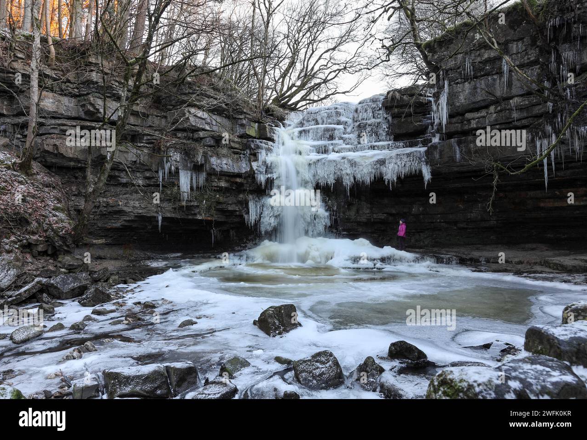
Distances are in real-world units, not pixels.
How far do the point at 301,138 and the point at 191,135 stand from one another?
4.76 m

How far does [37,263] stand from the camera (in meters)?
7.70

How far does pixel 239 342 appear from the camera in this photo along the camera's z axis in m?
4.00

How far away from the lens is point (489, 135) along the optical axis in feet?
31.2

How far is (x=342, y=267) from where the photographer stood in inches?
429

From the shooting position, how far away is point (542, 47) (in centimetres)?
886

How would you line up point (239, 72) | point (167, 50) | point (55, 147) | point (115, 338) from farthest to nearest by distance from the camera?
point (239, 72), point (167, 50), point (55, 147), point (115, 338)

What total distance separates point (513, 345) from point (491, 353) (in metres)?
0.33

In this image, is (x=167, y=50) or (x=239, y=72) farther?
(x=239, y=72)

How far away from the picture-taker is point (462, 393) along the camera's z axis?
2057mm

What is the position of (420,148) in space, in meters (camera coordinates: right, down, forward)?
(4.32, -2.44, 10.85)

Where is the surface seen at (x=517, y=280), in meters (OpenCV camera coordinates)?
(5.66, 1.54, 8.06)

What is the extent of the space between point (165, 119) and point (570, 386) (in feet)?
40.0

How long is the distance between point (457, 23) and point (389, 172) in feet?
18.4

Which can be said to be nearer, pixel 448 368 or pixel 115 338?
pixel 448 368

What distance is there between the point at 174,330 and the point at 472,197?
11.1 m

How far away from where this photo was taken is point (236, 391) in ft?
8.99

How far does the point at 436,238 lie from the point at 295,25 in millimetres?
14513

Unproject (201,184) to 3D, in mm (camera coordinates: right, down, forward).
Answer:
(-3213, -1236, 11220)

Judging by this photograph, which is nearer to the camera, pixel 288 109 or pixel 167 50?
pixel 167 50

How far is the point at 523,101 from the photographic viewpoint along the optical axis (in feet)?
29.5

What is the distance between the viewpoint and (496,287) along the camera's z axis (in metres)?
7.36

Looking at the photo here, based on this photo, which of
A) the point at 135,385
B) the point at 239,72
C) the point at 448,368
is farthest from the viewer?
the point at 239,72
